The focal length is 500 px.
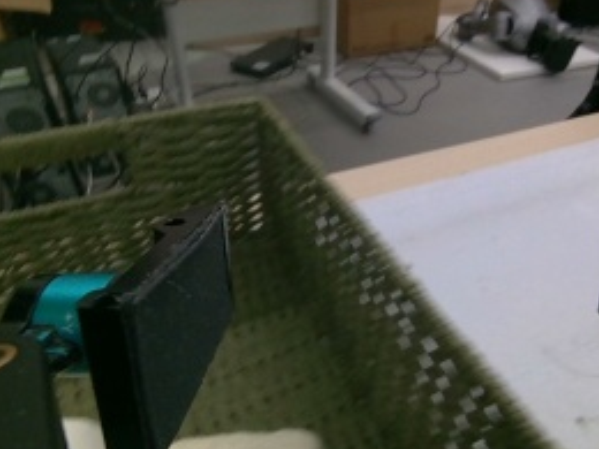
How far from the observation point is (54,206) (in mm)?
332

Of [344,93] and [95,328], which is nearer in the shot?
[95,328]

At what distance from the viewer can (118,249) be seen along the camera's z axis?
0.364 meters

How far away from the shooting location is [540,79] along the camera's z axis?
2.211 meters

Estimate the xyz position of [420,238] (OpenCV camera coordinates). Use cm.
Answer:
(10.1, 1.1, 40.6)

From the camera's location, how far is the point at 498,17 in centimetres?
230.4

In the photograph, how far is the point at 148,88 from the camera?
2120 mm

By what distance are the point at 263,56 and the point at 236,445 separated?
2.226 m

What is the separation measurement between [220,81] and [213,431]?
2.080m

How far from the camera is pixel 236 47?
97.09 inches

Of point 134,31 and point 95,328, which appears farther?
point 134,31

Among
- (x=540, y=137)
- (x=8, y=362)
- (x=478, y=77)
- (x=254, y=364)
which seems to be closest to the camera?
(x=8, y=362)

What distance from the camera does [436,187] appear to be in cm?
46.1

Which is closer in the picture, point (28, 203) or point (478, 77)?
point (28, 203)

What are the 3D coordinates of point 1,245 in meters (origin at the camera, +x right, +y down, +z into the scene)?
(-0.179, 0.012, 0.331)

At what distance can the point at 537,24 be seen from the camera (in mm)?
2281

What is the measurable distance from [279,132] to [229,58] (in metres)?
2.238

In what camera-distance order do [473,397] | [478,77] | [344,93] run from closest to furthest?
[473,397]
[344,93]
[478,77]

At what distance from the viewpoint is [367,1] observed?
226.6 cm

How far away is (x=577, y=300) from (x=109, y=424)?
1.173 feet

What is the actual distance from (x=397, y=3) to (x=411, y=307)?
2426 mm

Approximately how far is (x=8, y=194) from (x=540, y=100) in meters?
1.975

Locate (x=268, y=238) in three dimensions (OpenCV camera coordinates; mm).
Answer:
(-22, 10, 394)
